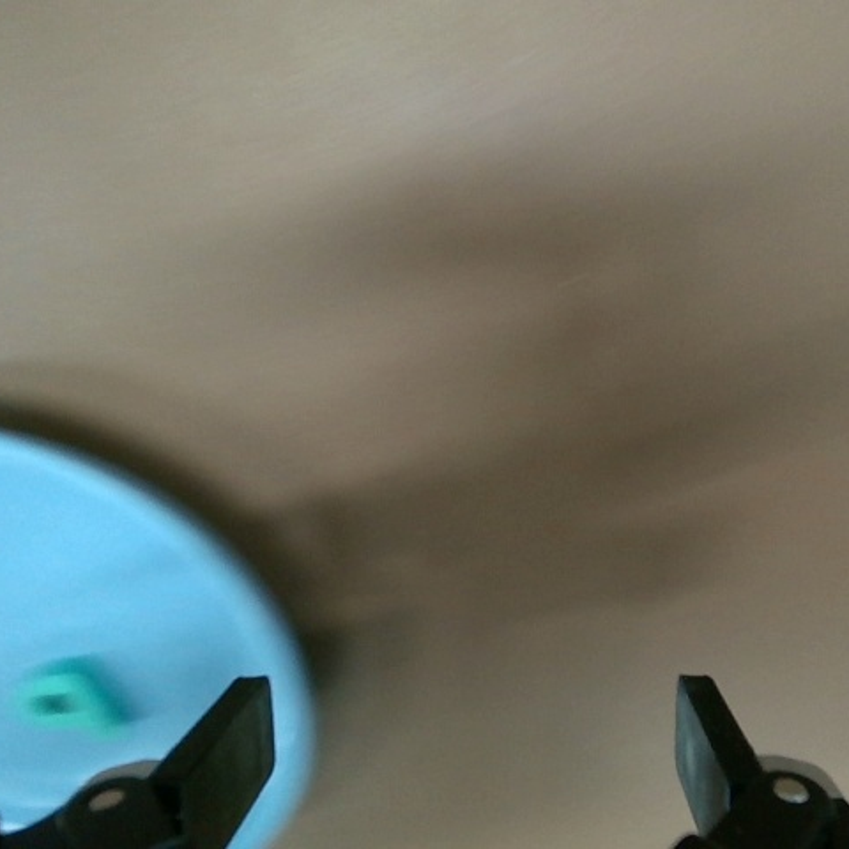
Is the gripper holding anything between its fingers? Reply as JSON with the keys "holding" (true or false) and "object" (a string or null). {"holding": false, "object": null}
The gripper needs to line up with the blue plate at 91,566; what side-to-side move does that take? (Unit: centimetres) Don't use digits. Twelve centimetres to the left.
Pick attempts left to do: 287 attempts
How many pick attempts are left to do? There are 287 pick attempts left to do.
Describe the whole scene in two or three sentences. Two black gripper fingers are spread apart at the bottom of the view, above a plain beige-brown surface with soft shadows. At the lower left, partly out of frame, is a round light blue plate or similar dish with a small teal-green object on it. The picture is rather blurry.
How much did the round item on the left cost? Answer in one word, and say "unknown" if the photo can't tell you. Unknown
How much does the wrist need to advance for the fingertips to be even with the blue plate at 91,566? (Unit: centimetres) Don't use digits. Five centimetres.
